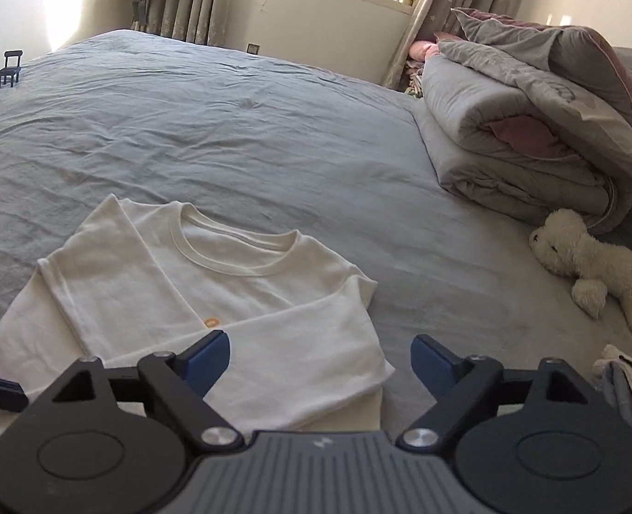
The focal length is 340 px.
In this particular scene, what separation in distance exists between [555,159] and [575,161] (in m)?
0.086

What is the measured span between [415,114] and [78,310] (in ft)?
3.410

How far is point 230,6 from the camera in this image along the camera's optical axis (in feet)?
6.449

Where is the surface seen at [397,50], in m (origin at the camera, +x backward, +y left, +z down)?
(-2.003, -0.553, -1.410)

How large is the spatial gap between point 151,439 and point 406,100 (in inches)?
55.80

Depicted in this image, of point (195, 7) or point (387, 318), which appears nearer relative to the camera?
point (387, 318)

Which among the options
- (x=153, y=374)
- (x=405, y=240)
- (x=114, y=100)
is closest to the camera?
(x=153, y=374)

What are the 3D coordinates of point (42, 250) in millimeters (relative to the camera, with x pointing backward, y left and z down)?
(-292, 303, -7)

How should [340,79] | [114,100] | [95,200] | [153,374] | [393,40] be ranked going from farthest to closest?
[393,40] → [340,79] → [114,100] → [95,200] → [153,374]

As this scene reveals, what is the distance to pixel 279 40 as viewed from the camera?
83.53 inches

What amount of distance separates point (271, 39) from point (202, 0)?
0.611 metres

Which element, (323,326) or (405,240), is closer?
(323,326)

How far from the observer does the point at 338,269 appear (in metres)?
0.377

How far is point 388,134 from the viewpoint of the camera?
0.831 m

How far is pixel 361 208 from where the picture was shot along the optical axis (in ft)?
1.665

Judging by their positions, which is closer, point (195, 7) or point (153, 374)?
point (153, 374)

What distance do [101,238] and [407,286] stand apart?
1.152ft

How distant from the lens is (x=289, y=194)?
492 mm

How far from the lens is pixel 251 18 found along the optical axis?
203.2cm

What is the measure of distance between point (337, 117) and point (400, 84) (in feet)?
5.042

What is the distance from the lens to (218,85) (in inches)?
33.00

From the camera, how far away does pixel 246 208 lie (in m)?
0.440

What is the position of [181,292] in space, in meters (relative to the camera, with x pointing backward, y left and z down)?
(-0.308, 0.127, 0.034)
